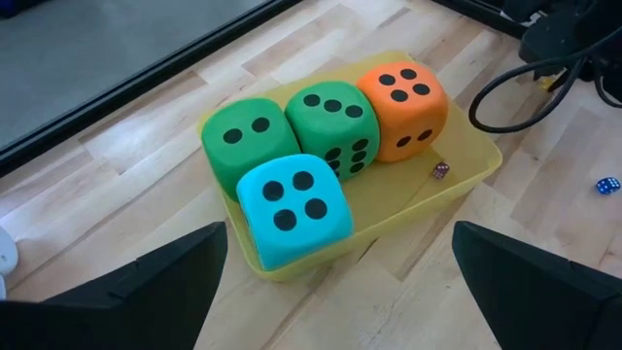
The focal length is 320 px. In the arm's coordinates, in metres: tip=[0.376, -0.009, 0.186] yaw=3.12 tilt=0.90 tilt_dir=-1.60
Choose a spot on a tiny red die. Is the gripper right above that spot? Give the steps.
Tiny red die: at (439, 169)
Where the gripper would land: (324, 316)
Error right in the image: about 0.129 m
Error up in the image: about 0.148 m
Image right, in the arm's axes = (cos(yaw), sin(yaw)) = (cos(3.12), sin(3.12)) = (-1.000, 0.022)
Image up, in the arm's axes = (-sin(yaw), cos(yaw)) = (-0.022, -1.000)
Move = error right * image right + error up * image up = 0.129 * (-1.000, 0.022) + 0.148 * (-0.022, -1.000) = (-0.132, -0.145) m
Target = tip + move = (0.376, -0.009) + (-0.132, -0.145) = (0.244, -0.154) m
Distance to move = sqrt((-0.132)^2 + (-0.145)^2) = 0.196 m
Lined up (within 0.02 m)? 0.196 >= 0.02, so no
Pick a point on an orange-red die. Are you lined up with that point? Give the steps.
Orange-red die: at (403, 101)
Where the gripper would land: (324, 316)
Error right in the image: about 0.077 m
Error up in the image: about 0.182 m
Image right, in the arm's axes = (cos(yaw), sin(yaw)) = (cos(3.12), sin(3.12)) = (-1.000, 0.022)
Image up, in the arm's axes = (-sin(yaw), cos(yaw)) = (-0.022, -1.000)
Move = error right * image right + error up * image up = 0.077 * (-1.000, 0.022) + 0.182 * (-0.022, -1.000) = (-0.081, -0.180) m
Target = tip + move = (0.376, -0.009) + (-0.081, -0.180) = (0.295, -0.189) m
Distance to move = sqrt((-0.081)^2 + (-0.180)^2) = 0.197 m
Lined up (within 0.02 m)? 0.197 >= 0.02, so no
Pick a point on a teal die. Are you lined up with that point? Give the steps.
Teal die: at (293, 208)
Where the gripper would land: (324, 316)
Error right in the image: about -0.025 m
Error up in the image: about 0.063 m
Image right, in the arm's axes = (cos(yaw), sin(yaw)) = (cos(3.12), sin(3.12)) = (-1.000, 0.022)
Image up, in the arm's axes = (-sin(yaw), cos(yaw)) = (-0.022, -1.000)
Move = error right * image right + error up * image up = -0.025 * (-1.000, 0.022) + 0.063 * (-0.022, -1.000) = (0.024, -0.064) m
Target = tip + move = (0.376, -0.009) + (0.024, -0.064) = (0.400, -0.073) m
Distance to move = sqrt(0.024^2 + (-0.064)^2) = 0.068 m
Lined up (within 0.02 m)? 0.068 >= 0.02, so no
